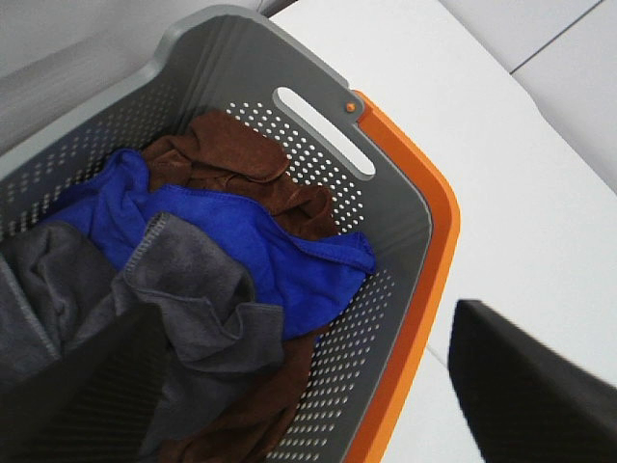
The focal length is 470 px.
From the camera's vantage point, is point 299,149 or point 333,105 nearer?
point 333,105

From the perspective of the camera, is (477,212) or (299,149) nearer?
(299,149)

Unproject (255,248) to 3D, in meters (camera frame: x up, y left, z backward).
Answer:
(-0.035, 0.047, -0.438)

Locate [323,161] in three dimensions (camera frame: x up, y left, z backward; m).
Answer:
(0.046, -0.016, -0.446)

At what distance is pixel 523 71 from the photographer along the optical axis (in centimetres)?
92.8

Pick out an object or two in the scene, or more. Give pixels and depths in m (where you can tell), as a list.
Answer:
- grey perforated basket (317, 71): 0.386 m
- blue cloth (260, 246): 0.443 m
- brown cloth (232, 149): 0.438 m
- charcoal-grey towel (197, 294)

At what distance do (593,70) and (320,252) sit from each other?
28.70 inches

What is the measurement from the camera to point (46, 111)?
42.4 centimetres

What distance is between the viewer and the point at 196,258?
36.6cm

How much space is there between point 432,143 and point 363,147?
34.5 centimetres

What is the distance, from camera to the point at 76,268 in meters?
0.345

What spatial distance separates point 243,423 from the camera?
34.2cm

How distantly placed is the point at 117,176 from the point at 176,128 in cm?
8.7

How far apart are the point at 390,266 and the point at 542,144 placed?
60.5 centimetres

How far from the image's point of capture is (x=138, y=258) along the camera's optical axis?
33.3cm

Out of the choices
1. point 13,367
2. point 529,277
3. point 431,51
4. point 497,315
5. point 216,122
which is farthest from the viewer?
point 431,51

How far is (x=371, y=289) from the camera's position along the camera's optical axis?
418mm

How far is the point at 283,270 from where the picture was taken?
0.435m
